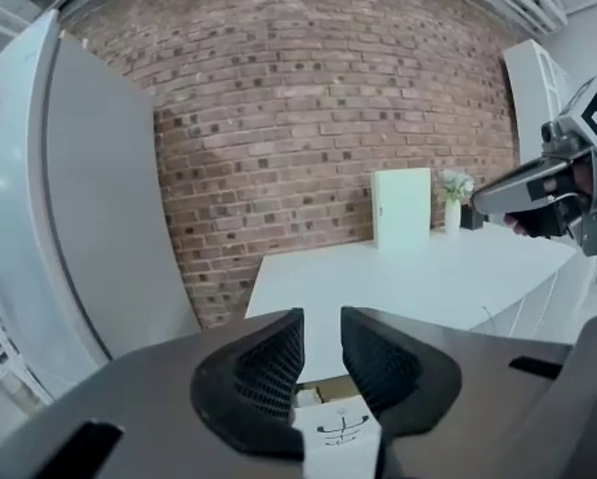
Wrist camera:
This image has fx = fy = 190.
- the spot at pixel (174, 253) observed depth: 84 centimeters
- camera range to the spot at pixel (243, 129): 71 centimeters
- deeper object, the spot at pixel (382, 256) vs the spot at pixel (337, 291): The spot at pixel (382, 256)
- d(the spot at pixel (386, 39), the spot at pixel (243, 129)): 85 centimeters
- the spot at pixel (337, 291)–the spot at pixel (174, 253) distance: 75 centimeters
